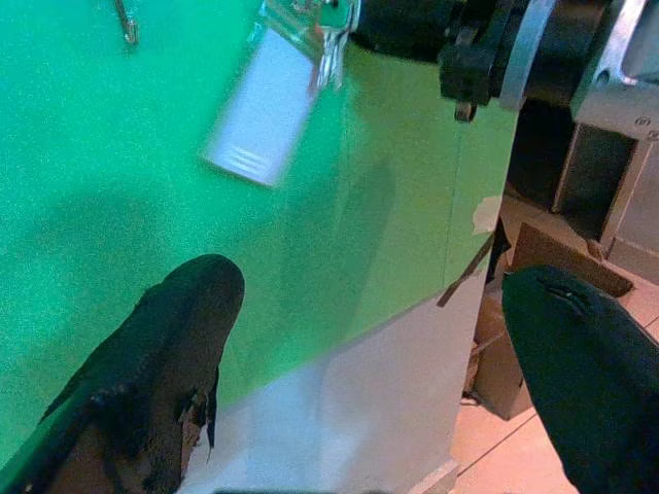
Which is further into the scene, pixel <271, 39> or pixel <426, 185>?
pixel <426, 185>
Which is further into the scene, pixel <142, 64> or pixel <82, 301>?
pixel <82, 301>
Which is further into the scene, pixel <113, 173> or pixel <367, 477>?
pixel <367, 477>
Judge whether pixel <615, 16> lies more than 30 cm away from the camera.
no
